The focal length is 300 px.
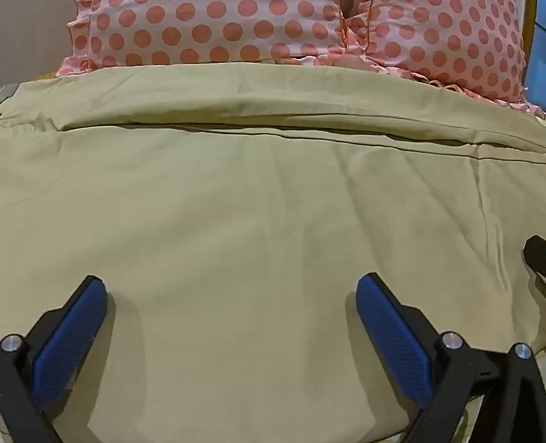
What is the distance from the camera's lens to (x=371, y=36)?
1.413 feet

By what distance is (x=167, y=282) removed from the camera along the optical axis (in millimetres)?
117

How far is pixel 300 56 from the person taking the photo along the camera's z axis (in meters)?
0.40

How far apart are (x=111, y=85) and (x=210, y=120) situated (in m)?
0.18

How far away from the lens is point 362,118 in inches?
8.91

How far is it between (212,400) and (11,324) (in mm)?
89

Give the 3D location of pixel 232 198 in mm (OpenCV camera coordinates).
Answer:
(-21, -13, 160)

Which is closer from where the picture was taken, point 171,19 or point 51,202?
point 51,202

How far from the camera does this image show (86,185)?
0.15 meters

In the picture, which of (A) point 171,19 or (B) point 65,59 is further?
(B) point 65,59

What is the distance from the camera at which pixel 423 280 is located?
0.414 ft

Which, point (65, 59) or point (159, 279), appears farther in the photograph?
point (65, 59)

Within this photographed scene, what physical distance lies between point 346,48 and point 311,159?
0.34 meters

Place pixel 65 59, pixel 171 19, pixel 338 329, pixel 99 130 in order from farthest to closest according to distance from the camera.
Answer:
pixel 65 59, pixel 171 19, pixel 99 130, pixel 338 329

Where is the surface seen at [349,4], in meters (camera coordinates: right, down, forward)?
(0.163, -0.407, 0.452)

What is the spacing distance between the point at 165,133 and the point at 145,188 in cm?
6.6

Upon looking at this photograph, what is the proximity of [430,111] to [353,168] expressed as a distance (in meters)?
0.18

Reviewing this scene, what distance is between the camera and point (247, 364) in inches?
3.75

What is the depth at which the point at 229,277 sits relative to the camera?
0.404 feet

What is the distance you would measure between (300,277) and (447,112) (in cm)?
29.0

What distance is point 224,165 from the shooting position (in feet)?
0.59

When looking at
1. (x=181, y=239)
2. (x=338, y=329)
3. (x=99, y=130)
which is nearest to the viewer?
(x=338, y=329)

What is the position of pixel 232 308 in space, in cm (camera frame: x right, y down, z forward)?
(-1.5, 3.4, 11.2)
